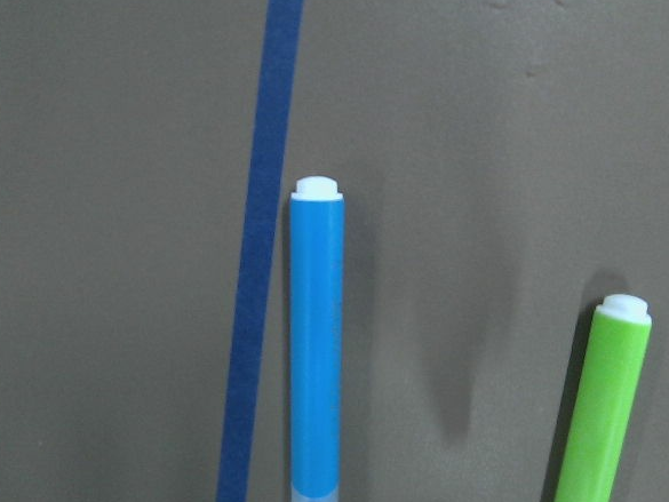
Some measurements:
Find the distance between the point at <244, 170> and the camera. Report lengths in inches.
6.4
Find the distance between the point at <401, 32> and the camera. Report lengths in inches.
6.2
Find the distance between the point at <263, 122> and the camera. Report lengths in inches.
6.3
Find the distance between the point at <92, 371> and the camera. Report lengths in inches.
6.8
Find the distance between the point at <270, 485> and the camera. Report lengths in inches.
7.0
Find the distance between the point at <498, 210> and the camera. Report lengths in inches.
6.5
